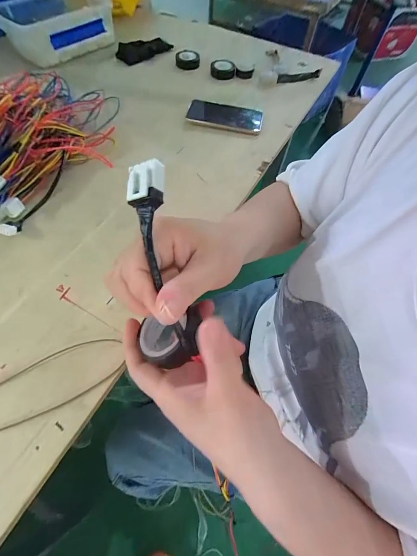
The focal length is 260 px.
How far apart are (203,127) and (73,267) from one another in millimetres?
395

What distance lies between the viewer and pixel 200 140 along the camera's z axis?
0.537 metres

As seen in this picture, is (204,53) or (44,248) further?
(204,53)

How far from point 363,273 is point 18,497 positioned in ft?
1.261

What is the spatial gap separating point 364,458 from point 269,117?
24.78 inches

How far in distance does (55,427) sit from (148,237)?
259 millimetres

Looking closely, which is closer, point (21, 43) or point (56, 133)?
point (56, 133)

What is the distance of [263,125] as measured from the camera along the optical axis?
1.877ft

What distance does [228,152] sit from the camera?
521 millimetres

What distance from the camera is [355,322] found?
222 millimetres

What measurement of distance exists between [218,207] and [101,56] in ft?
1.917

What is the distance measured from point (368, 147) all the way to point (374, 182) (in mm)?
31

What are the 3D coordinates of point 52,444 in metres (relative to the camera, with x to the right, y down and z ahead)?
(-0.165, 0.176, 0.276)

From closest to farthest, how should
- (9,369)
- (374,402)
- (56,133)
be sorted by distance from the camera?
1. (374,402)
2. (9,369)
3. (56,133)

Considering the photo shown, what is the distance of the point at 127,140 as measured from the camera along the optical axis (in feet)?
1.730

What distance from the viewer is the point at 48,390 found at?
0.300 m

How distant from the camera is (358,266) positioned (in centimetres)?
21.9

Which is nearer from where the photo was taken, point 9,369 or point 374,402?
point 374,402

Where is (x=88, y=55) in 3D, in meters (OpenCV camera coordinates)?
(-0.309, -0.576, 0.674)

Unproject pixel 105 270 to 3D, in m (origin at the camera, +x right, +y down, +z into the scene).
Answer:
(-0.151, -0.011, 0.380)

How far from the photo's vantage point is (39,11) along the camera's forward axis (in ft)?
2.288

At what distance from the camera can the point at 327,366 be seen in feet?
0.774

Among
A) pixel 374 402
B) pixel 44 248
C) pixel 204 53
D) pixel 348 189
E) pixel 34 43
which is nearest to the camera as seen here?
pixel 374 402
